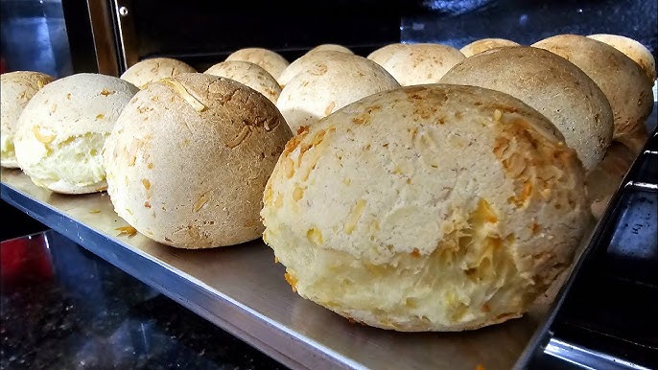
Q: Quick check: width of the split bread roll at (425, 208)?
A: The real width of the split bread roll at (425, 208) is roughly 70 mm.
